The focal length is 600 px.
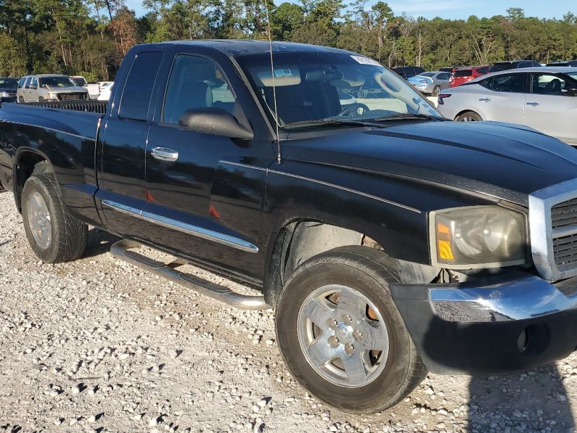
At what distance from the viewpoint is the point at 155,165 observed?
161 inches

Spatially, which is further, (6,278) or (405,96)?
(6,278)

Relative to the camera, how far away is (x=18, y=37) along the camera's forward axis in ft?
218

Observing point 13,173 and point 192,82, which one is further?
point 13,173

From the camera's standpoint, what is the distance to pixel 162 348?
3974 mm

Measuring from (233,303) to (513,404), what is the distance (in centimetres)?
166

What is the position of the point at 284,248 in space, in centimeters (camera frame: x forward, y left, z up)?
(338, 2, -18)

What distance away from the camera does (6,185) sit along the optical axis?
6133mm

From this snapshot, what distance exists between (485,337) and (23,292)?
3.93 m

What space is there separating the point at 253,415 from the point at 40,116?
11.7ft

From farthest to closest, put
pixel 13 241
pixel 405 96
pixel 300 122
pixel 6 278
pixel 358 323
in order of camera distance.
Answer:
pixel 13 241
pixel 6 278
pixel 405 96
pixel 300 122
pixel 358 323

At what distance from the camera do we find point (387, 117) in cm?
391

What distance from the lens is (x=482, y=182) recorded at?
8.88 ft

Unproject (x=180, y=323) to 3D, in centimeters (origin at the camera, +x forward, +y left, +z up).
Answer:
(436, 77, -77)

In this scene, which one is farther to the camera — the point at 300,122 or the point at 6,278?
the point at 6,278

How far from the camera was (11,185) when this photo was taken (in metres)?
6.02

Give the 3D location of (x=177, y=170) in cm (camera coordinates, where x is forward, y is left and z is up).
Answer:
(392, 71, 30)

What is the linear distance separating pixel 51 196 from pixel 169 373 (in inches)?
93.8

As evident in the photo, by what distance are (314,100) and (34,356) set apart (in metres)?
2.41

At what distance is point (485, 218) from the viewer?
2.68 metres

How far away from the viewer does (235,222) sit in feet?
11.7

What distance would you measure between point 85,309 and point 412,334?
9.58ft

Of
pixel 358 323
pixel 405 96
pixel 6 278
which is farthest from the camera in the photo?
pixel 6 278
